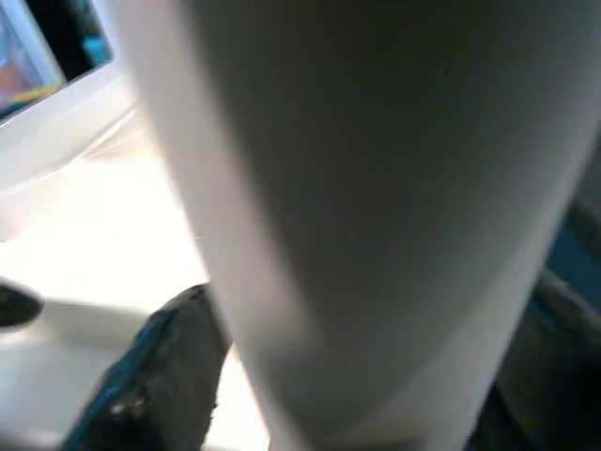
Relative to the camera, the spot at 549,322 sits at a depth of 64mm.
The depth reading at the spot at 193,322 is 75mm.
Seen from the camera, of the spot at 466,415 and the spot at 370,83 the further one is the spot at 466,415.
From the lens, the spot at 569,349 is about 61mm away.
